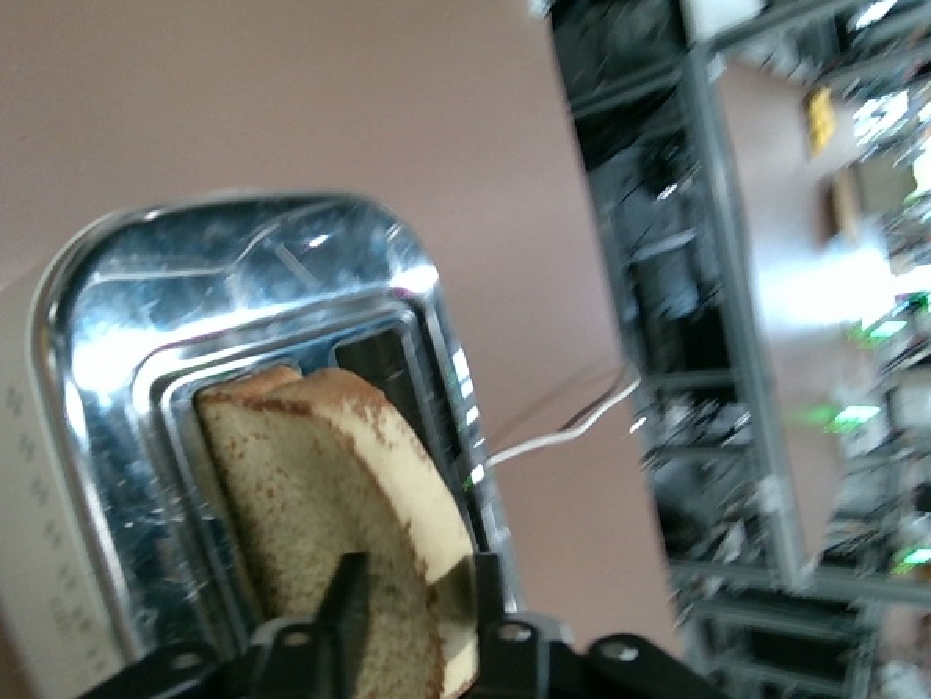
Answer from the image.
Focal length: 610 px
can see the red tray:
No.
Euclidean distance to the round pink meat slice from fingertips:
Not visible.
